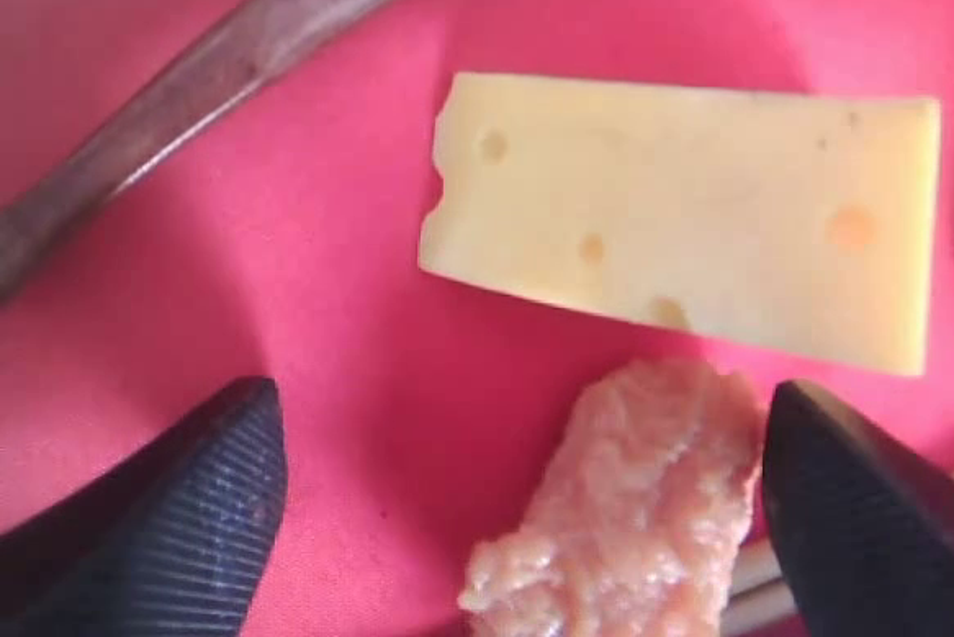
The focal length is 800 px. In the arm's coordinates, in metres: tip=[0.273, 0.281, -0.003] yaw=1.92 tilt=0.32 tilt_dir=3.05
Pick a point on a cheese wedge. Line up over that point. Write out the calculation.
Cheese wedge: pixel (765, 220)
Going straight down, the gripper lands at: (517, 412)
Gap right in the image ≈ 0.026 m
Gap up in the image ≈ 0.035 m
Image right, in the arm's axes = (cos(yaw), sin(yaw)) = (cos(1.92), sin(1.92)) = (-0.342, 0.940)
Image up, in the arm's axes = (-sin(yaw), cos(yaw)) = (-0.940, -0.342)
Move = gap right × image right + gap up × image up = 0.026 × (-0.342, 0.940) + 0.035 × (-0.940, -0.342) = (-0.042, 0.012) m
Target = tip + move = (0.273, 0.281) + (-0.042, 0.012) = (0.231, 0.293) m
Length of the move = √((-0.042)² + 0.012²) = 0.044 m
Lined up before the move (within 0.02 m)? 0.044 ≥ 0.02, so no
